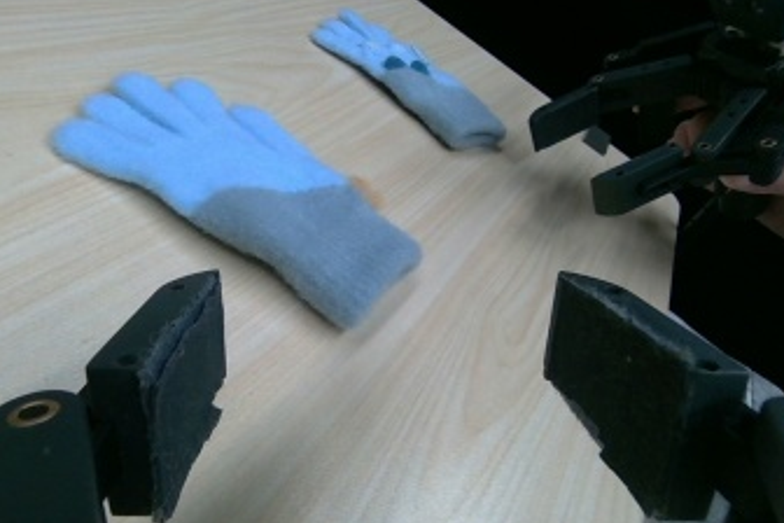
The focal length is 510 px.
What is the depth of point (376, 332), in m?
0.180
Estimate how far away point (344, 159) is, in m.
0.241
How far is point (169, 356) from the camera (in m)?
0.072
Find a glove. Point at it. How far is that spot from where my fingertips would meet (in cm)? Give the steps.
Where the fingertips would meet: at (386, 307), depth ≈ 11.4 cm
Glove: at (211, 155), depth ≈ 18.6 cm
Forward = object depth − fingertip depth = 18.6 − 11.4 = 7.2 cm
Right of the fingertips ≈ -5.8 cm
Down from the fingertips ≈ -5.1 cm
Total distance = √(forward² + right² + down²) = √(7.2² + (-5.8)² + (-5.1)²) = 10.6 cm
